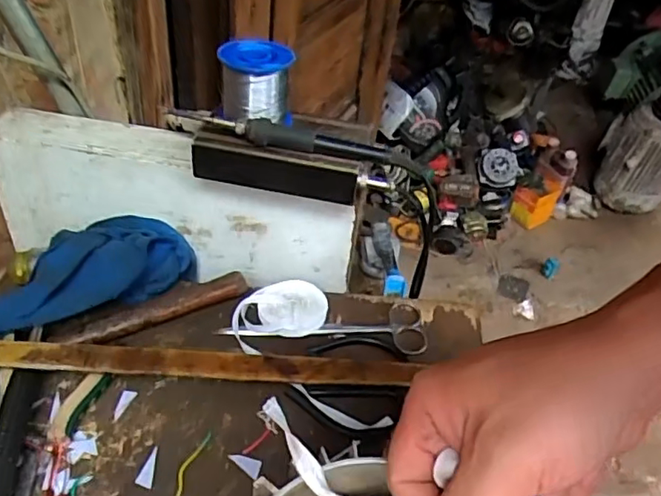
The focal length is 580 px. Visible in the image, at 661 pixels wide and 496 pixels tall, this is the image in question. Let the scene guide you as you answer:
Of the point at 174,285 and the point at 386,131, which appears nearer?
the point at 174,285

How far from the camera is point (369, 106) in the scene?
121.3cm

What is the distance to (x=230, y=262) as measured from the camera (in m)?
0.592

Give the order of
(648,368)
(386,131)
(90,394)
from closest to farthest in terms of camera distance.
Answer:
(648,368), (90,394), (386,131)

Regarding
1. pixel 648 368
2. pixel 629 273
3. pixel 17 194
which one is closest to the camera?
pixel 648 368

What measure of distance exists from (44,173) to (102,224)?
67 millimetres

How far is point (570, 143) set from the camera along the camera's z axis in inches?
76.72

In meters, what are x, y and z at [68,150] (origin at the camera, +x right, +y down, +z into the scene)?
(-0.226, -0.084, 0.506)

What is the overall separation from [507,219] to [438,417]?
4.885ft

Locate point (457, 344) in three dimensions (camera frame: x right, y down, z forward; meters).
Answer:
(0.118, 0.090, 0.544)

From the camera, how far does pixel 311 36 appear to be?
90.9 centimetres

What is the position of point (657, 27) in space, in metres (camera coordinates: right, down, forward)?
(0.981, -0.663, 1.746)

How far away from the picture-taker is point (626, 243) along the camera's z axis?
64.45 inches

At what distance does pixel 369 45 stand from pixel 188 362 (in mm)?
776

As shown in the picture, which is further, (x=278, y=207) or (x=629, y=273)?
(x=629, y=273)

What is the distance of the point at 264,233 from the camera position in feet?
1.859

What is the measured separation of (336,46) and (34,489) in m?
0.785

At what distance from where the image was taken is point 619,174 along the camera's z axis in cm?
162.9

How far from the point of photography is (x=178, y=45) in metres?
0.774

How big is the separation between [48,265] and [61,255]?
0.54 inches

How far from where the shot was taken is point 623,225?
168.9cm

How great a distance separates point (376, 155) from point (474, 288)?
3.815 ft

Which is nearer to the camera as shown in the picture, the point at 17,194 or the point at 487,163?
the point at 17,194
